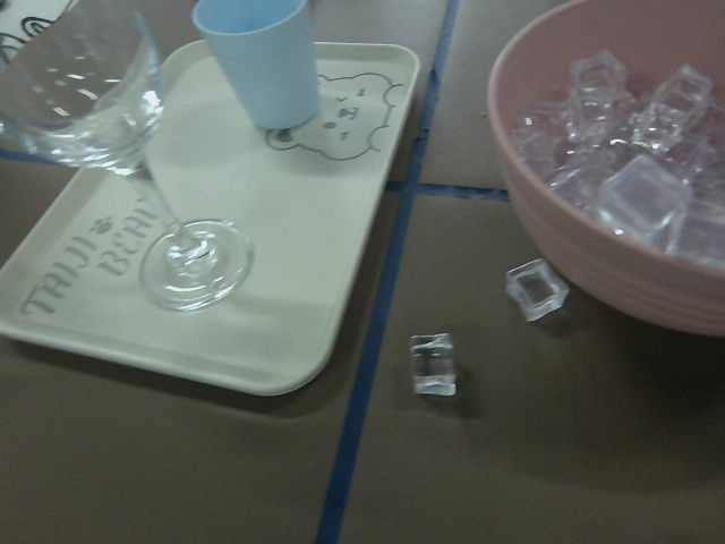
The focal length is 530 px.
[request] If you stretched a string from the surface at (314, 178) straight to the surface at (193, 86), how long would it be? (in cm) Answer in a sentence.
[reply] The direct distance between the surface at (314, 178) and the surface at (193, 86) works out to 16.7 centimeters.
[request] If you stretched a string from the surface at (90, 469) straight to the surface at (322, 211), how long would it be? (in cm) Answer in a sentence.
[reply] The direct distance between the surface at (90, 469) and the surface at (322, 211) works out to 19.4 centimeters.
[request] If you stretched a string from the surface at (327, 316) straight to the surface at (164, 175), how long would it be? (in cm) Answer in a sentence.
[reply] The direct distance between the surface at (327, 316) and the surface at (164, 175) works out to 18.0 centimeters.
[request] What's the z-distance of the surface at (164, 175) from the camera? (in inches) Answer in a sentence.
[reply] In camera coordinates, the surface at (164, 175) has a depth of 15.1 inches.
